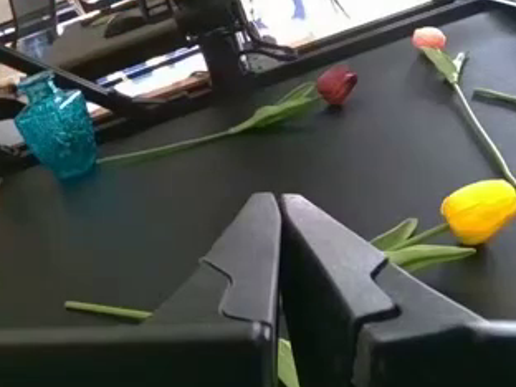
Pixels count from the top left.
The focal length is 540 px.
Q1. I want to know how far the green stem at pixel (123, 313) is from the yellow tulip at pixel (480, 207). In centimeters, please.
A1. Approximately 25.3 centimeters

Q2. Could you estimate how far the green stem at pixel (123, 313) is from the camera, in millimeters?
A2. Approximately 387 millimeters

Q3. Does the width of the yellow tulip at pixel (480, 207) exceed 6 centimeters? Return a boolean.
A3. False

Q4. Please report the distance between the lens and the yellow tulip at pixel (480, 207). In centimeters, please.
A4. Approximately 32.4 centimeters

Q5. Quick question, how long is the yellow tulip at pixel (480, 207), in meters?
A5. Approximately 0.046 meters

